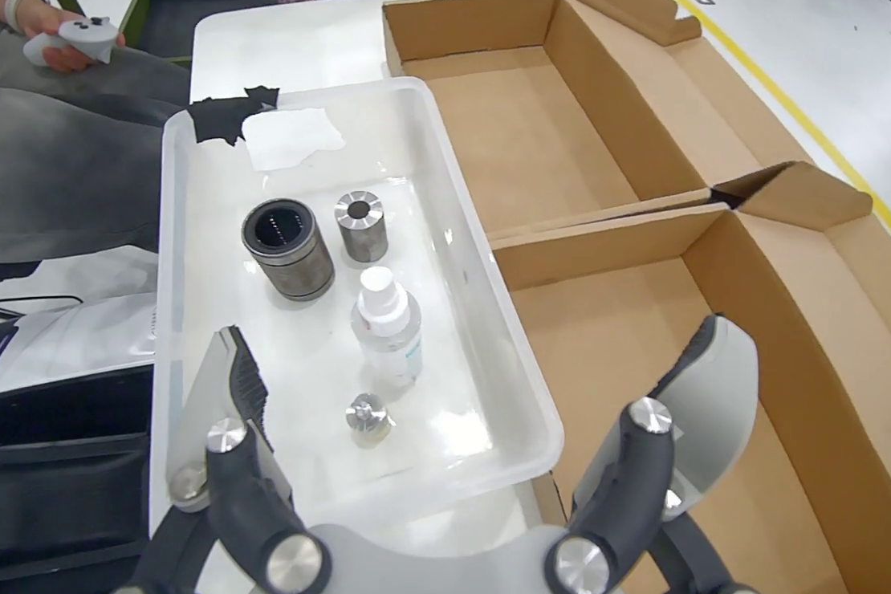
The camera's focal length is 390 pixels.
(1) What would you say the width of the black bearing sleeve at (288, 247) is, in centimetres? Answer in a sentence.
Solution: The physical width of the black bearing sleeve at (288, 247) comes out to 4.8 centimetres.
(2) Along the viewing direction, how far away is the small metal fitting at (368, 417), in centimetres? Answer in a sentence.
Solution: From where the picture was taken, the small metal fitting at (368, 417) is about 25.7 centimetres away.
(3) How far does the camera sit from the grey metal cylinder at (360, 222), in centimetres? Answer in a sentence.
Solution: In camera coordinates, the grey metal cylinder at (360, 222) has a depth of 29.7 centimetres.
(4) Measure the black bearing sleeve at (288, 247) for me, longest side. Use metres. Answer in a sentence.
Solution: The longest visible dimension of the black bearing sleeve at (288, 247) is 0.081 metres.
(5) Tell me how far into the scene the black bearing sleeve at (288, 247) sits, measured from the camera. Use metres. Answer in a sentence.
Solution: The estimated depth of the black bearing sleeve at (288, 247) from the camera is 0.263 metres.
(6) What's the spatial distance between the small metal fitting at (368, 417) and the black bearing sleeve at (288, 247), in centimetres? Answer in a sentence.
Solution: The distance from the small metal fitting at (368, 417) to the black bearing sleeve at (288, 247) is 12.8 centimetres.
